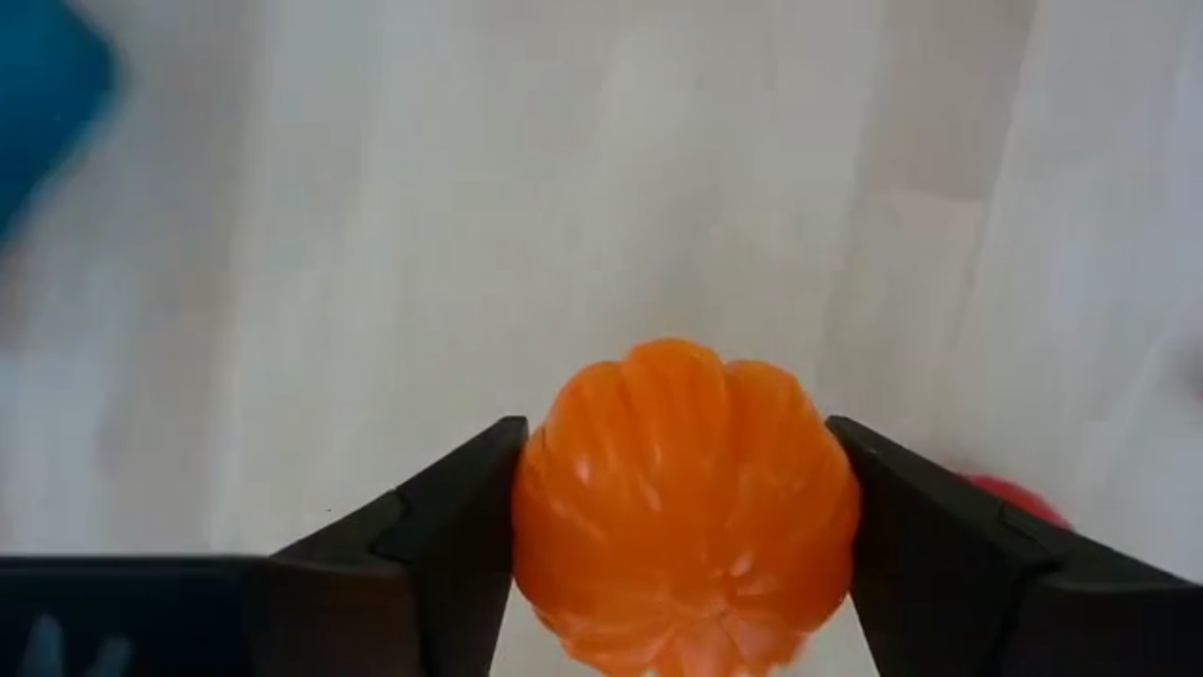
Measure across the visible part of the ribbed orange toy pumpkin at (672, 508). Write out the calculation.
Actual span ~ 4.7 cm
Edge pixels: (514, 508), (858, 508)
Apparent span = 858 - 514 = 344 px
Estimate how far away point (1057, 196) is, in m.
0.206
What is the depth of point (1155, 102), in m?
0.201
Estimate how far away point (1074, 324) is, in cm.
20.9
